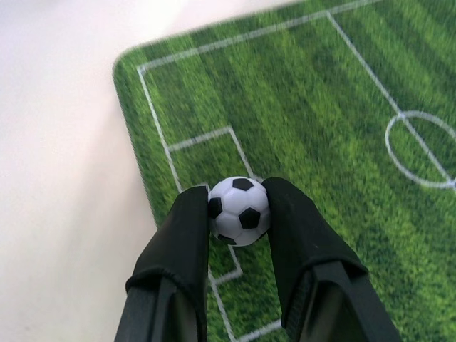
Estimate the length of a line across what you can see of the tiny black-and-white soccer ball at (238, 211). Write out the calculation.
True span ≈ 2.3 cm
Edge pixels: (237, 177), (241, 246)
Apparent span = √((241 − 237)² + (246 − 177)²) = 69 px
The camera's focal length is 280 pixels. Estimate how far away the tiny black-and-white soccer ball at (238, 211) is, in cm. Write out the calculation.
Depth = focal length × true span ÷ apparent span = 280 × 2.3 ÷ 69 = 9.3 cm
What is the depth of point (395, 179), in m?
0.128
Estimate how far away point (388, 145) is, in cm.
13.5
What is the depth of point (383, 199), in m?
0.125
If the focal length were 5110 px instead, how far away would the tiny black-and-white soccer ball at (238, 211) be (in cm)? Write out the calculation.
Depth = focal length × true span ÷ apparent span = 5110 × 2.3 ÷ 69 = 170.3 cm
